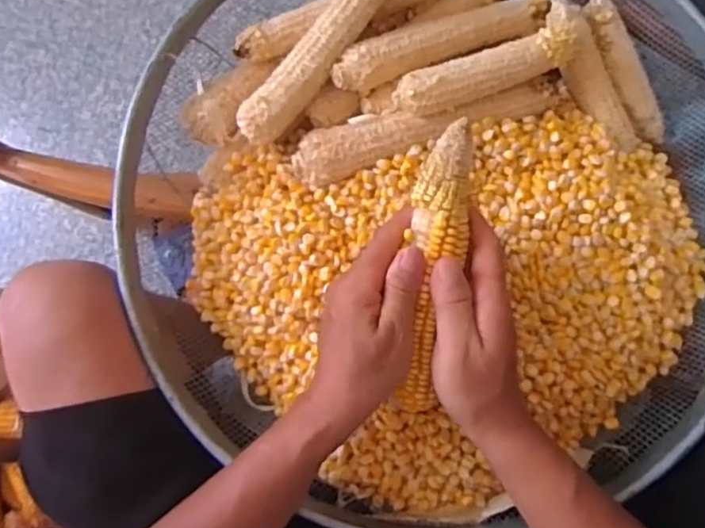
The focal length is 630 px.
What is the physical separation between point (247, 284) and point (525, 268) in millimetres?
224

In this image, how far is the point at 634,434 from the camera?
0.500 m

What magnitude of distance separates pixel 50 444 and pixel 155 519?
8.9cm

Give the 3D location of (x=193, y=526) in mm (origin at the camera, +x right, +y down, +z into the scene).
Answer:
(-100, 166, 415)

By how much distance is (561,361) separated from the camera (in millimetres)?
486

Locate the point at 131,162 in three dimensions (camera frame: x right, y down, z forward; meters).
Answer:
(-0.174, -0.081, 0.501)

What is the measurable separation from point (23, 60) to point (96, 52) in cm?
12.1

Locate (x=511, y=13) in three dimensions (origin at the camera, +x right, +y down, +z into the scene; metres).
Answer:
(0.138, -0.216, 0.532)

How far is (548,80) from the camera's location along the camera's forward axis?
512 millimetres

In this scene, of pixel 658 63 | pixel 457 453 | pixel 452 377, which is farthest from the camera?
pixel 658 63

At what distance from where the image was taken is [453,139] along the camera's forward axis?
41.0 centimetres

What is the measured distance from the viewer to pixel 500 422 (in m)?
0.408

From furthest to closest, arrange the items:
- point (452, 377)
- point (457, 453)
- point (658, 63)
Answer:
point (658, 63) → point (457, 453) → point (452, 377)

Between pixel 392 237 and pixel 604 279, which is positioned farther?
pixel 604 279

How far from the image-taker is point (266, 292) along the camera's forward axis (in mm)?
514

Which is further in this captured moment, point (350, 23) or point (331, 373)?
point (350, 23)

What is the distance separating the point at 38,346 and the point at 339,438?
8.61 inches

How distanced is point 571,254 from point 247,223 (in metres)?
0.265

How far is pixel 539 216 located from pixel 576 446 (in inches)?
7.19

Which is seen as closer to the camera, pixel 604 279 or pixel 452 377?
pixel 452 377

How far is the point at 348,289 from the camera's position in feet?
1.360

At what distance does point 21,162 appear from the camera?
0.626m

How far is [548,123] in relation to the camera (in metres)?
0.515
